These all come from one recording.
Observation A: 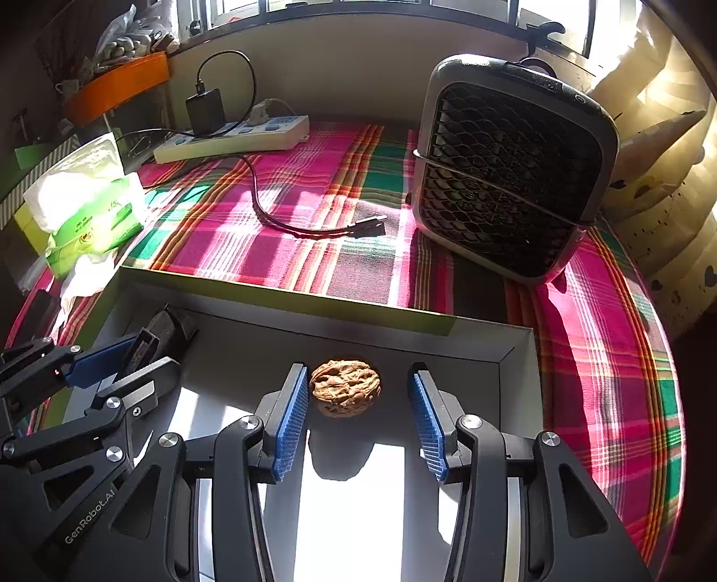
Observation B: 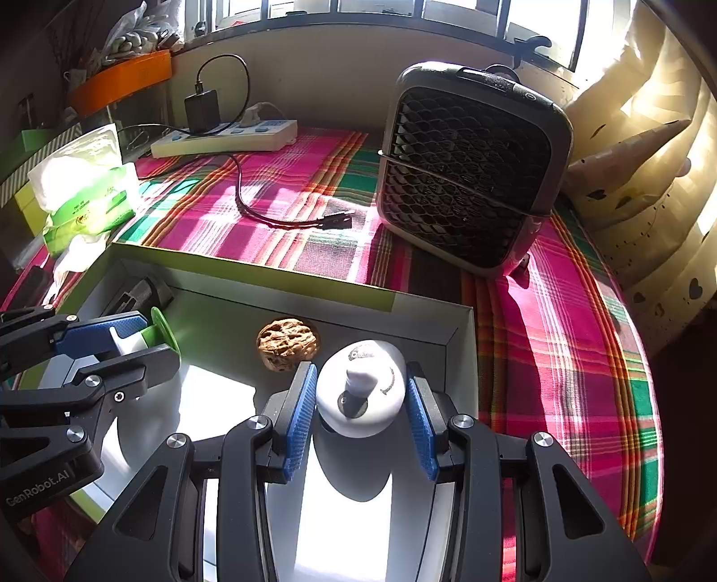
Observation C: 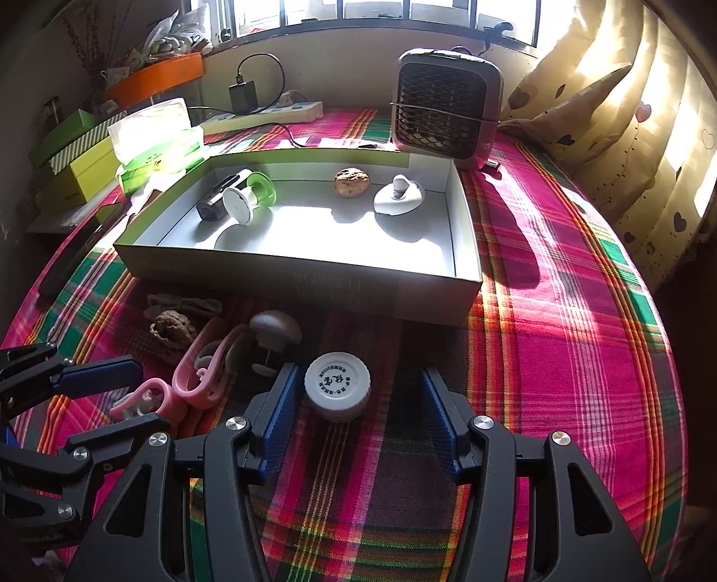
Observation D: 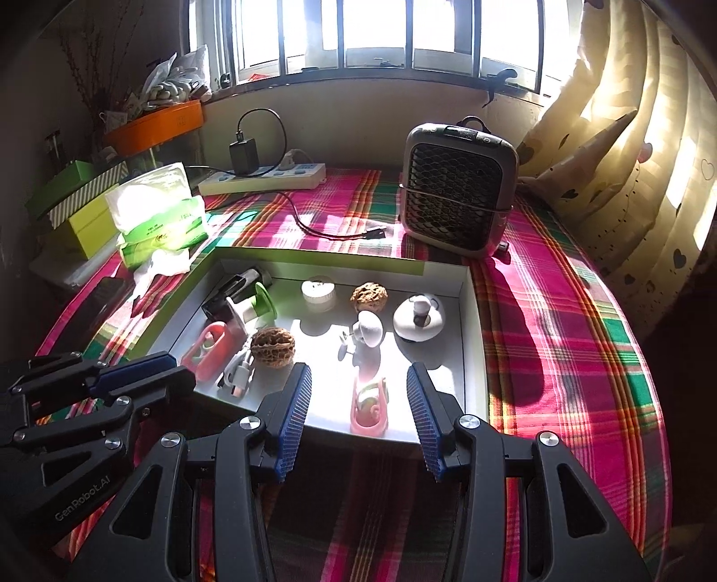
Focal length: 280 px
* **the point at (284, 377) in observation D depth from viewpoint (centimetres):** 18.4
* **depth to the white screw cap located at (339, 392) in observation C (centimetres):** 10.5
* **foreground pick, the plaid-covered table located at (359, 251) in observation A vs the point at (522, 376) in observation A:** point at (522, 376) in observation A
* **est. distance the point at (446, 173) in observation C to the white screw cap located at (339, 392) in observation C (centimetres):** 19.8
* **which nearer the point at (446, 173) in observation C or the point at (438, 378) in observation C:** point at (438, 378) in observation C
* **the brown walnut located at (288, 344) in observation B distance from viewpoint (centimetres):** 11.7
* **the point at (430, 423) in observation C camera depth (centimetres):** 9.5
